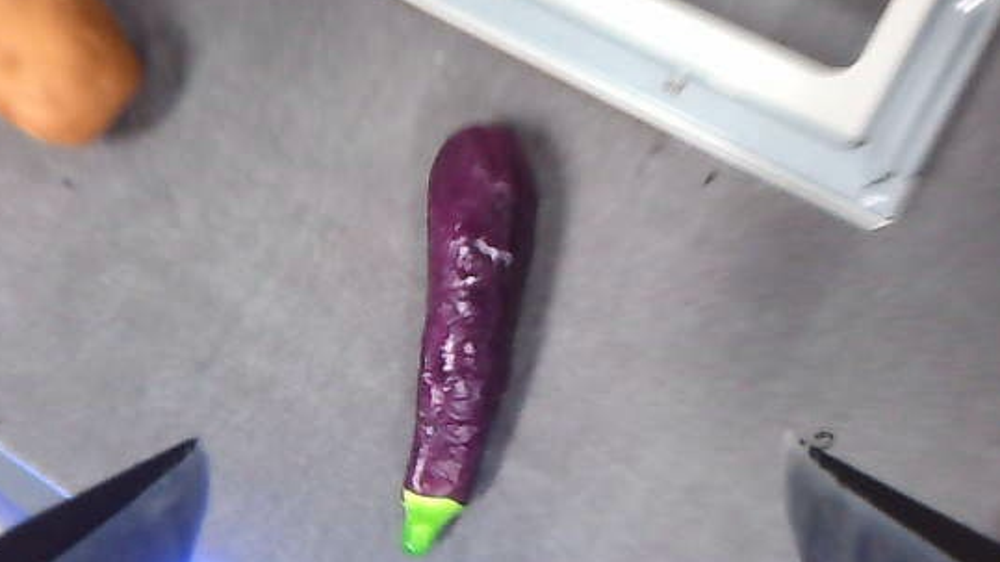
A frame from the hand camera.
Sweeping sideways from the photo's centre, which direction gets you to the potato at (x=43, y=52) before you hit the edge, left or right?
left
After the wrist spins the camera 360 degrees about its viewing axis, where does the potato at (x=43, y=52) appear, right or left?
left
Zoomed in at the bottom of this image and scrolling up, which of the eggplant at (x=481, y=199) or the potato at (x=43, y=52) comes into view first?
the eggplant
